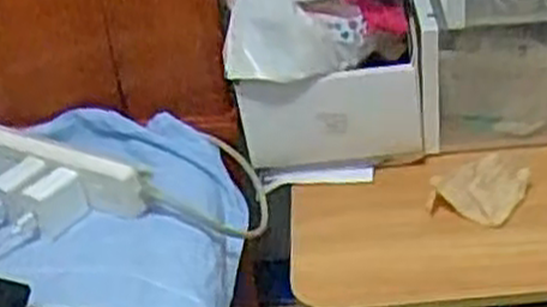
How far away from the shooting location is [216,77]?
1033 millimetres

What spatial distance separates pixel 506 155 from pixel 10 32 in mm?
587

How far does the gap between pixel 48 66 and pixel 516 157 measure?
1.827 feet

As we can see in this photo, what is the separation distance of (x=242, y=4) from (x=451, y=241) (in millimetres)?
323

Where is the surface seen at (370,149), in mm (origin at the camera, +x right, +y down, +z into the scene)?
(104, -4, 943)

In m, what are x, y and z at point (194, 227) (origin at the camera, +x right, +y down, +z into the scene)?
(-0.072, 0.069, 0.835)

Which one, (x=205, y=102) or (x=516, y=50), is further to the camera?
(x=205, y=102)

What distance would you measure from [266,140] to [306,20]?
0.441 ft

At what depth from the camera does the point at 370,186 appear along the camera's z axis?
940 millimetres

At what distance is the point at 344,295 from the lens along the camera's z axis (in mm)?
806

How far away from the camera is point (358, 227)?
891 mm

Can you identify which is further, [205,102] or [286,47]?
[205,102]

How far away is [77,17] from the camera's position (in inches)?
39.80

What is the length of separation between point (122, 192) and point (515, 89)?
446mm

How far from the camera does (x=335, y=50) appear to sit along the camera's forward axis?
89.9 cm

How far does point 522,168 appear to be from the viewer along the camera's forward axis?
894 millimetres

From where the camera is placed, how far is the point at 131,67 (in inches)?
41.01

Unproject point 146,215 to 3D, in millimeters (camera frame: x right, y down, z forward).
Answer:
(-115, 57, 828)

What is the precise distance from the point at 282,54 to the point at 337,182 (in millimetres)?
161

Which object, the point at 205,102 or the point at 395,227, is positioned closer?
the point at 395,227

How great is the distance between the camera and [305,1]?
918mm
